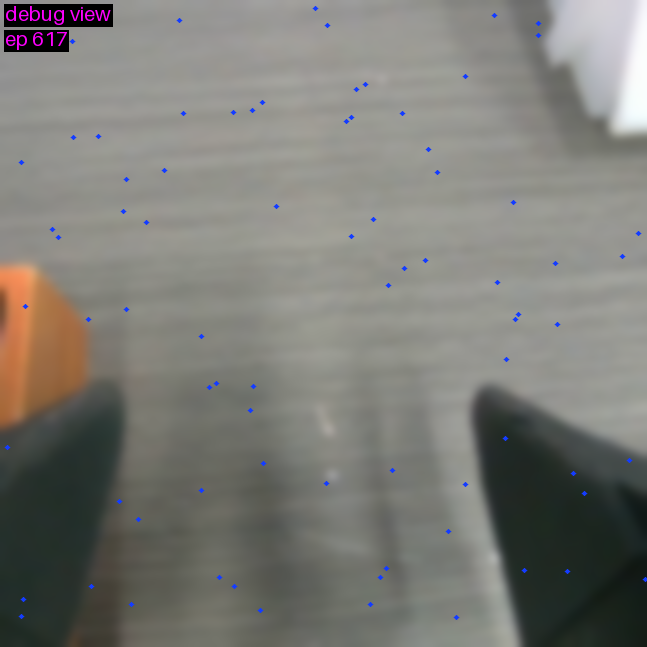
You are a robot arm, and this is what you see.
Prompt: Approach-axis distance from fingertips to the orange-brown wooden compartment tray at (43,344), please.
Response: Approximately 1.5 centimeters.

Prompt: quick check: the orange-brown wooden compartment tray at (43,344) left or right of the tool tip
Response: For the orange-brown wooden compartment tray at (43,344), it's left.

